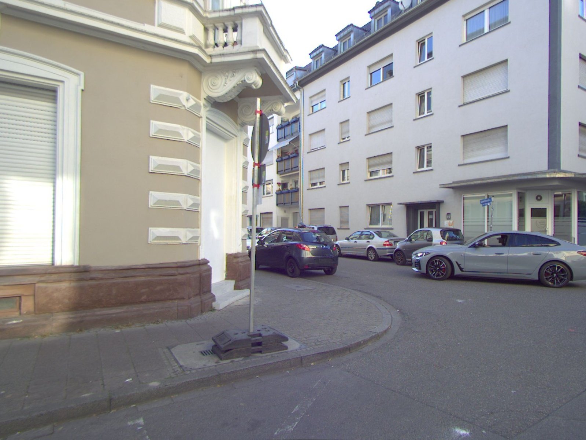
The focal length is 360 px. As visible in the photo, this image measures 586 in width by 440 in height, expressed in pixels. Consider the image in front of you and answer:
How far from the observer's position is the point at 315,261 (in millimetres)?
10895

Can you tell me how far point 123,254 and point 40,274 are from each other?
1.02 metres

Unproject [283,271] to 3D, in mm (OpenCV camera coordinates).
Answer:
(-297, 1643, 11949)

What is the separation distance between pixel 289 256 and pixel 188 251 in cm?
500

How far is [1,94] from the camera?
201 inches

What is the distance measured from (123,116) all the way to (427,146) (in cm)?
1826

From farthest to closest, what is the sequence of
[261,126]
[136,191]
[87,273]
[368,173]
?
[368,173] → [136,191] → [87,273] → [261,126]

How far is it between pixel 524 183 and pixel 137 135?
47.5 ft

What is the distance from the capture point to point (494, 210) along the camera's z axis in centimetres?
1531

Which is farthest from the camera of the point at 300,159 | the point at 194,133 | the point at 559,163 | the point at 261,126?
the point at 300,159

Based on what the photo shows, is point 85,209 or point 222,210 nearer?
point 85,209

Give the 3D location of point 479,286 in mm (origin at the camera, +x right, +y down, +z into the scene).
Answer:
(4718, 1600, 8904)

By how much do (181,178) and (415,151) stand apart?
15868 millimetres

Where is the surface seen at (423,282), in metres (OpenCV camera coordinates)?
(3.53, 1.62, 9.57)

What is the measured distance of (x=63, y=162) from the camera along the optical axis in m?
5.22

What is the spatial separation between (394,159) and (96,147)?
1716 centimetres

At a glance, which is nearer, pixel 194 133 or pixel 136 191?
pixel 136 191

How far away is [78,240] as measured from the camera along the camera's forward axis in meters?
5.30

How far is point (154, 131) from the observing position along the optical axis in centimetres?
578

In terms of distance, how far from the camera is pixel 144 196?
5.70 meters

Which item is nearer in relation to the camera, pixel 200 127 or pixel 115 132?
pixel 115 132

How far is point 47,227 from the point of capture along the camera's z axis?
534cm

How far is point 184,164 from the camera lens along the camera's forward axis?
601 cm
